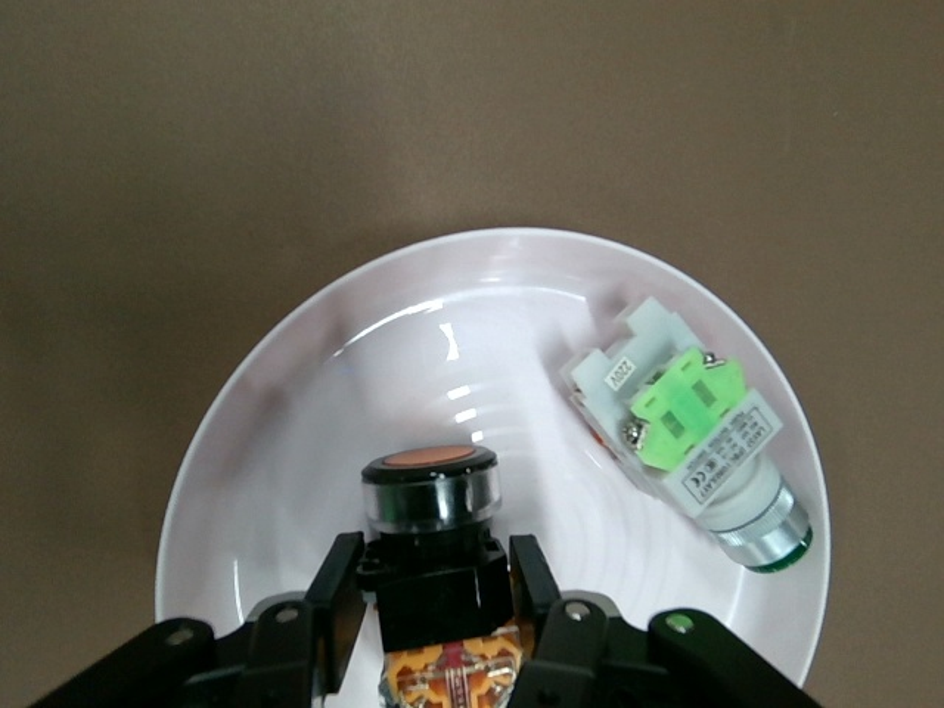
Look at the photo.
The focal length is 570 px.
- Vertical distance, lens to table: 16.1 cm.
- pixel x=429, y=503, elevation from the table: 2.7 cm.
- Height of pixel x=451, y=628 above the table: 3.0 cm.
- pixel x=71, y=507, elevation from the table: 0.0 cm.
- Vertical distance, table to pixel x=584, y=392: 1.9 cm.
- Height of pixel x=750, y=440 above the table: 2.9 cm.
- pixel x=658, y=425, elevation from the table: 2.8 cm.
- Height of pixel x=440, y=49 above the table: 0.0 cm.
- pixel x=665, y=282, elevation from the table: 1.7 cm.
